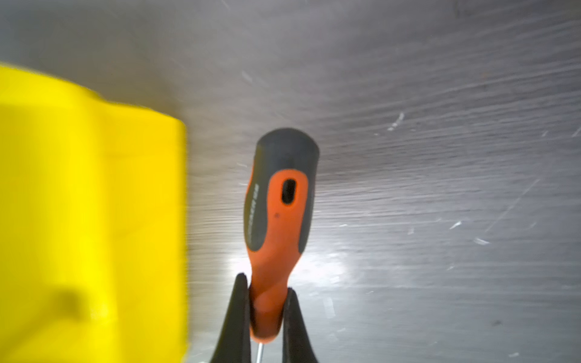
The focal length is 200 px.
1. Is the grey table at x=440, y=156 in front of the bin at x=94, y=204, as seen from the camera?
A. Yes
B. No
B
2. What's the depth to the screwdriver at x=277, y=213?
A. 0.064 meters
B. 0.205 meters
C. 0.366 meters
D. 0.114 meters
A
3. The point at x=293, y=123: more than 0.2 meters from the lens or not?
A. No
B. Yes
A
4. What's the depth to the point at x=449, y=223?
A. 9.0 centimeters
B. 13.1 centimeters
B
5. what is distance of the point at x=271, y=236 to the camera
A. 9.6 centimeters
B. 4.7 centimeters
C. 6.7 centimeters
C
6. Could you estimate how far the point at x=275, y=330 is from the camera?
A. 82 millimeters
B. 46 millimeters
A
